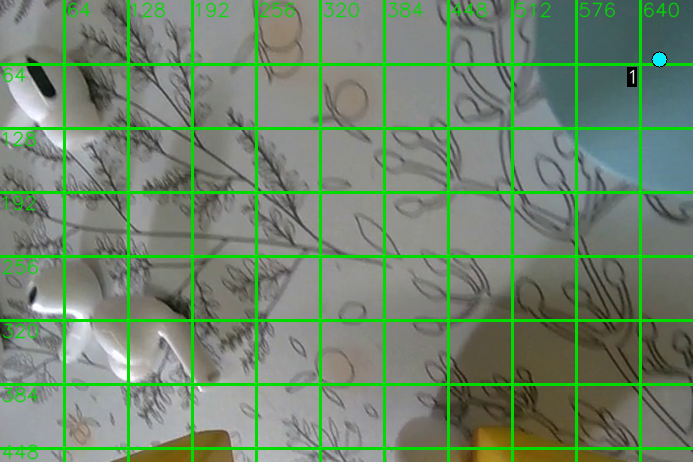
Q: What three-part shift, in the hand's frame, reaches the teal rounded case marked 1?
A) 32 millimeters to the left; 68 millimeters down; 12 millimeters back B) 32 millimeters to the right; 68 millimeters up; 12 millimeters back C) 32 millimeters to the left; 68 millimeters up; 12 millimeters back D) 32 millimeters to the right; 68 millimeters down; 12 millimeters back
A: B) 32 millimeters to the right; 68 millimeters up; 12 millimeters back
